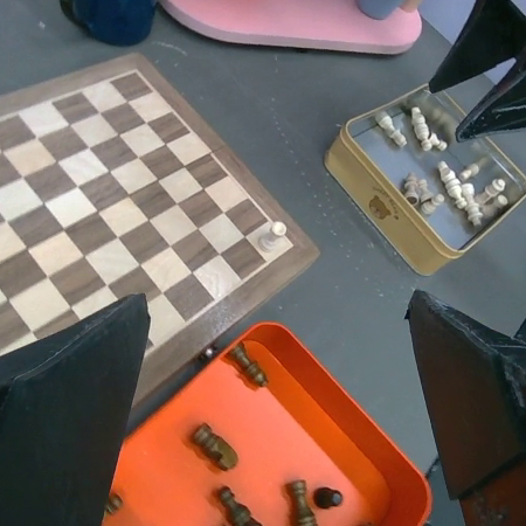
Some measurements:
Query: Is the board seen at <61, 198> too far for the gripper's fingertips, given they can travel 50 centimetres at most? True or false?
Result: false
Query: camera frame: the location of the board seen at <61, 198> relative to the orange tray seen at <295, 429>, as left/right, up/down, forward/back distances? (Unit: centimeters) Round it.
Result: left 19 centimetres; up 19 centimetres; forward 0 centimetres
